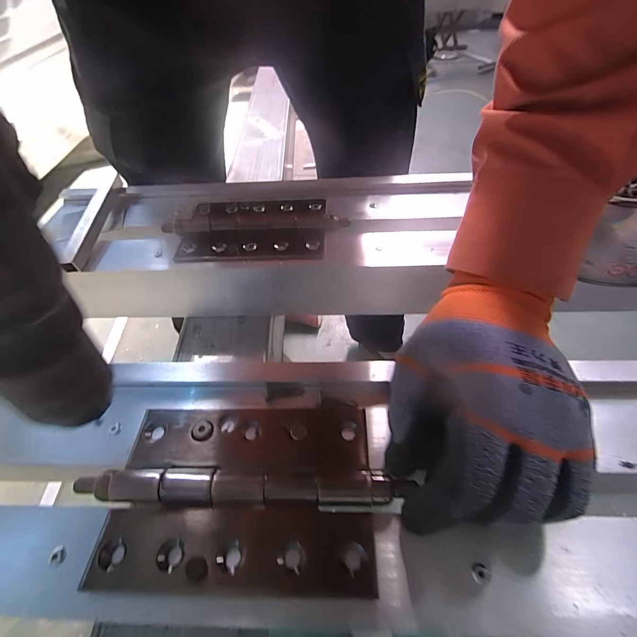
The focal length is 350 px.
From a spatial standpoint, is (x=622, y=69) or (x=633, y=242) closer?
(x=622, y=69)

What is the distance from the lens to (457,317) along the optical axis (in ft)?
0.640

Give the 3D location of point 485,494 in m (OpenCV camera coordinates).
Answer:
(0.072, 0.076, 0.150)

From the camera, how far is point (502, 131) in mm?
198

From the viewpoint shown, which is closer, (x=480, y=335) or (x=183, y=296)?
(x=480, y=335)

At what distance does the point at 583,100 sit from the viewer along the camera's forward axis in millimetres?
173

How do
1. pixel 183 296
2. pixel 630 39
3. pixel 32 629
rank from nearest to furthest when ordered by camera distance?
pixel 630 39, pixel 183 296, pixel 32 629

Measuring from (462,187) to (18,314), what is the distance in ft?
1.136

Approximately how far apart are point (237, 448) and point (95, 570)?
90 mm

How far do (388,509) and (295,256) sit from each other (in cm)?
22.5

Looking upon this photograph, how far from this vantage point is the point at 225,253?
0.343 metres

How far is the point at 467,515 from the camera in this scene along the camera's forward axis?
0.152 m

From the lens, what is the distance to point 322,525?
0.622 ft

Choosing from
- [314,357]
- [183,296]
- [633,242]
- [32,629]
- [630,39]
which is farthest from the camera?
[314,357]

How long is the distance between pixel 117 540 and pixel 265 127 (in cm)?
77.0

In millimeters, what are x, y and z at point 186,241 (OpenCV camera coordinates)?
(-135, -79, 354)

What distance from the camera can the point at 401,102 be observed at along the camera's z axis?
47.1cm

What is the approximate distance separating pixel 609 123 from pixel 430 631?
28.99 inches

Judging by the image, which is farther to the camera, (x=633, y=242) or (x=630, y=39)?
(x=633, y=242)

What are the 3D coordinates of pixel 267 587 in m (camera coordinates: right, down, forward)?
(-0.025, 0.134, 0.173)

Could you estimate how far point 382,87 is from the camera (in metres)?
0.456

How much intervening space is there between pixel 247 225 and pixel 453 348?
25.1cm

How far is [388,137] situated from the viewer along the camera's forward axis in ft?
1.613
